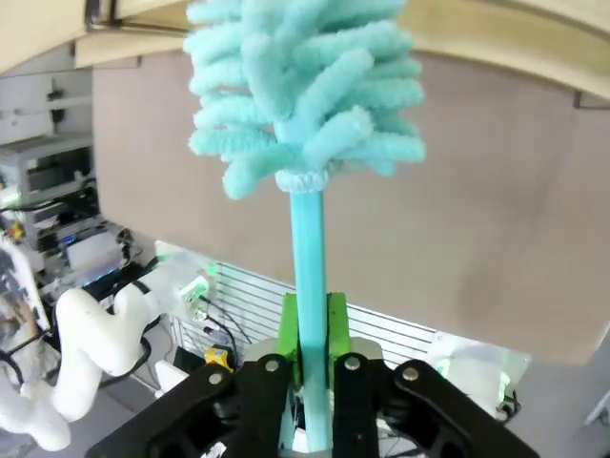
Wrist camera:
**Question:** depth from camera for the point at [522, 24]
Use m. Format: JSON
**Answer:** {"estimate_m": 0.223}

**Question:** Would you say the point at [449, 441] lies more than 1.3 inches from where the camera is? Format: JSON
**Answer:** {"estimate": true}

